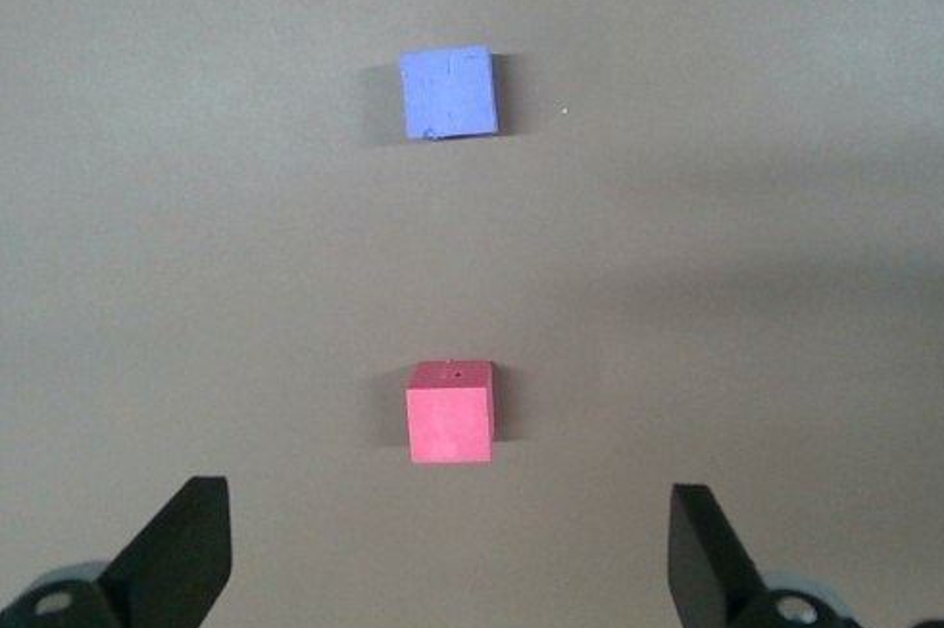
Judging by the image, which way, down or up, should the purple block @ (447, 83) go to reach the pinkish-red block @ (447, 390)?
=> Down.
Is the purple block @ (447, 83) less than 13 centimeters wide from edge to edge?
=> Yes.
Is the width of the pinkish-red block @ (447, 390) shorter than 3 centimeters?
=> No.
